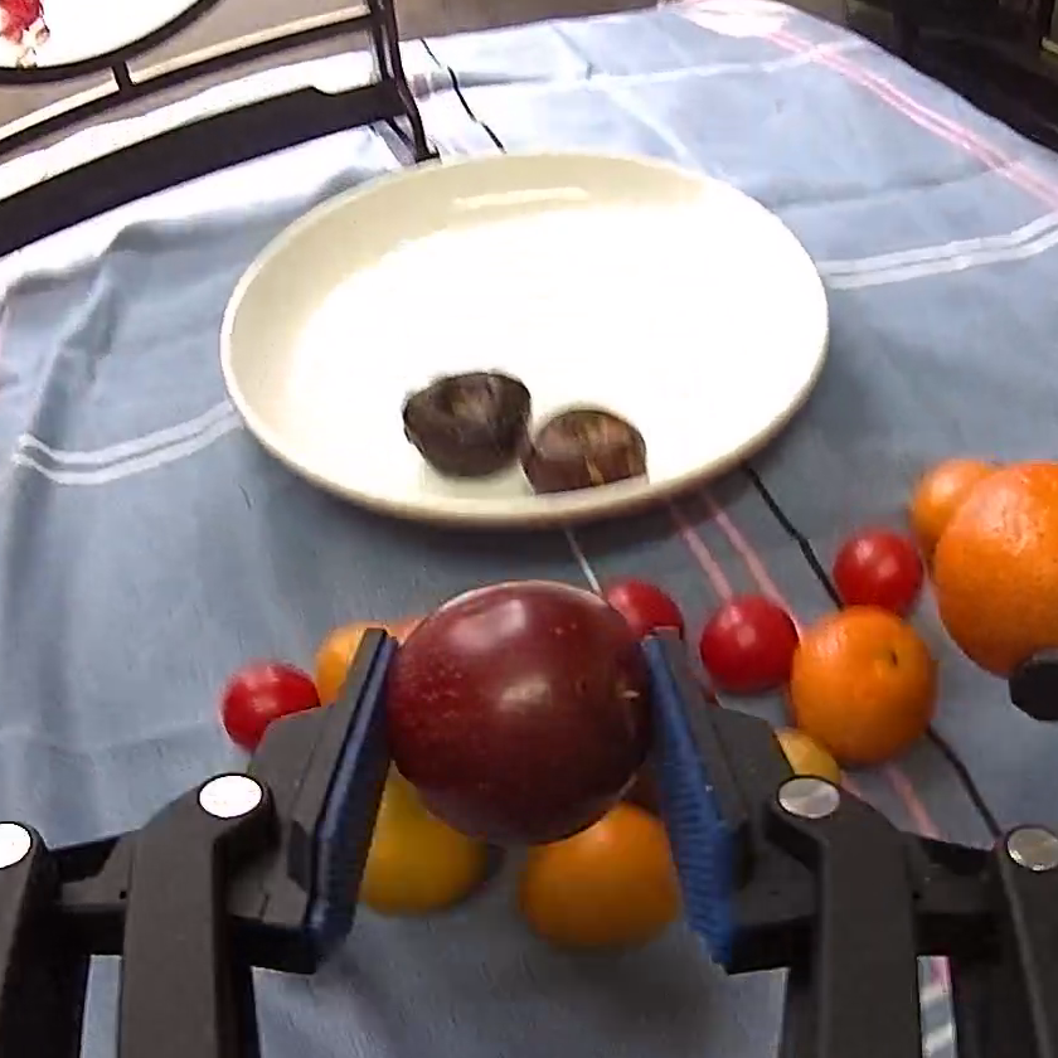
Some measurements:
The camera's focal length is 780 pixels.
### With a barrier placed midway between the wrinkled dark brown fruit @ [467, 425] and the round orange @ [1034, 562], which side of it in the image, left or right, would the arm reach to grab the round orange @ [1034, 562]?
Right.

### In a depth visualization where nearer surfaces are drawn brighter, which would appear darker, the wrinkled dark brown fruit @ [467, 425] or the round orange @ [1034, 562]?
The wrinkled dark brown fruit.

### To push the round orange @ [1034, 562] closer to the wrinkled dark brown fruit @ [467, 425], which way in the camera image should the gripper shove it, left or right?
Left.

